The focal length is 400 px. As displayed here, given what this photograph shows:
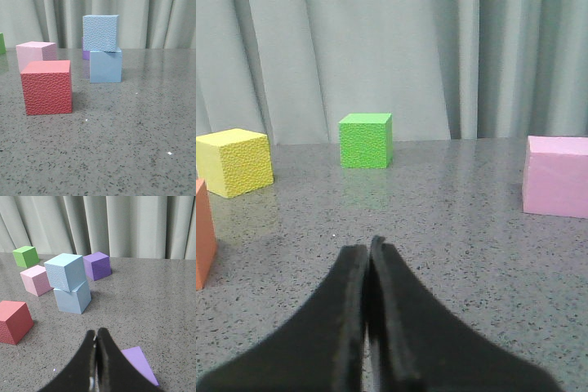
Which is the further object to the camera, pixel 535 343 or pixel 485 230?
pixel 485 230

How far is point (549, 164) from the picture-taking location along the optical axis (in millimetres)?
363

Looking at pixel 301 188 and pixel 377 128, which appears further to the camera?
pixel 377 128

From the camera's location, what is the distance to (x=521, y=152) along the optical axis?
0.571 meters

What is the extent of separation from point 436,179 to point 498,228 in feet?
0.440

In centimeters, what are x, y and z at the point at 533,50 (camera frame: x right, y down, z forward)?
(22.3, -23.0, 64.1)

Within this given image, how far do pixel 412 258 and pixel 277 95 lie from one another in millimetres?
398

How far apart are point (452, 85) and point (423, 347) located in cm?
60.9

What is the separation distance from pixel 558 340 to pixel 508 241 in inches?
4.42

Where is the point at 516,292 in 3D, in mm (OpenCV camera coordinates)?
(82, 63, 275)

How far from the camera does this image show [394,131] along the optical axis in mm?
642

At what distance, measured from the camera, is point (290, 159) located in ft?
1.844

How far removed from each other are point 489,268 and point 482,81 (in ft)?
1.400

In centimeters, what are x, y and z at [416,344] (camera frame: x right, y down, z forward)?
(0.4, 2.5, 6.9)

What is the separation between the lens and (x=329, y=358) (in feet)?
0.206

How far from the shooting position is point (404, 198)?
425mm

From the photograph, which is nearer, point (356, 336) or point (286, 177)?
point (356, 336)

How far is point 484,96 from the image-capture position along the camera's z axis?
656mm

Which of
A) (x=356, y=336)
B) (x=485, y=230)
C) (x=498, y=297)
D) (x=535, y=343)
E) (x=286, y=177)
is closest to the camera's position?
(x=356, y=336)

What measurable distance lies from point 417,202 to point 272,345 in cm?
35.3

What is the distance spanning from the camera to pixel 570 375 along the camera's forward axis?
0.694 ft

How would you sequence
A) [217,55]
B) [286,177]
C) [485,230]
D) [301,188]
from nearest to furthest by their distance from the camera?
[485,230], [301,188], [286,177], [217,55]

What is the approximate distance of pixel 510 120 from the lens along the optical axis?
655 millimetres
